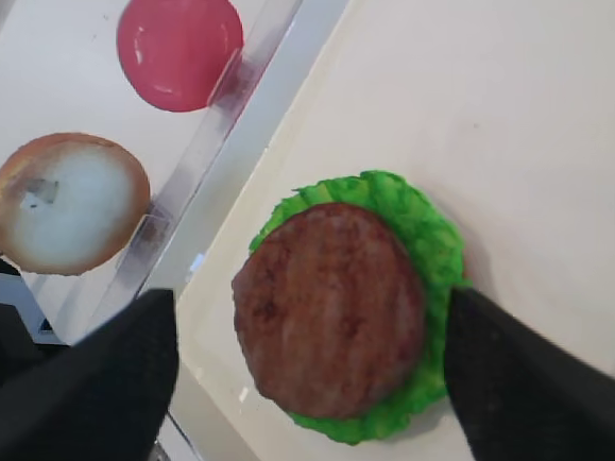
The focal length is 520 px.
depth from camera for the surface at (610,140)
20.6 cm
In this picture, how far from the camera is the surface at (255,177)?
32.4 cm
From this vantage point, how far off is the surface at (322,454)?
25.7 cm
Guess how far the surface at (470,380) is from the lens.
10.7 cm
